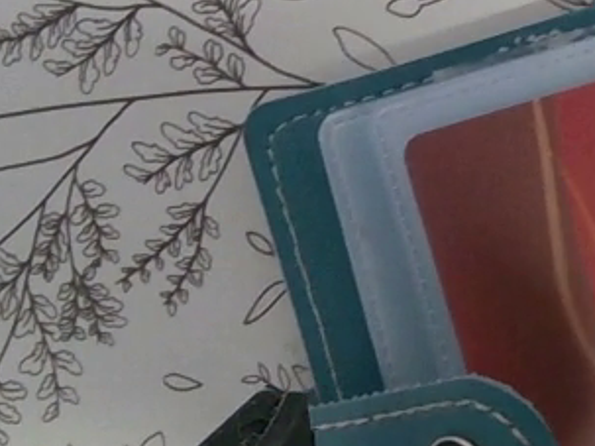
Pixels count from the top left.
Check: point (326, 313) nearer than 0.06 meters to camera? nope
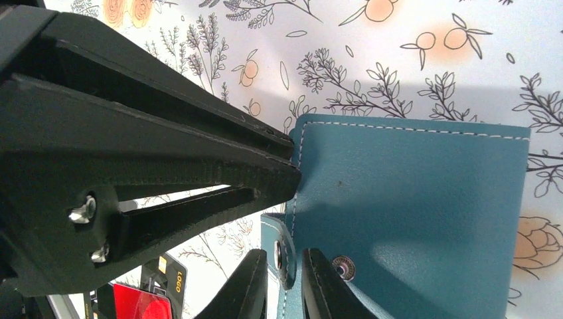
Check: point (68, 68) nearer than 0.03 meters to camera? nope
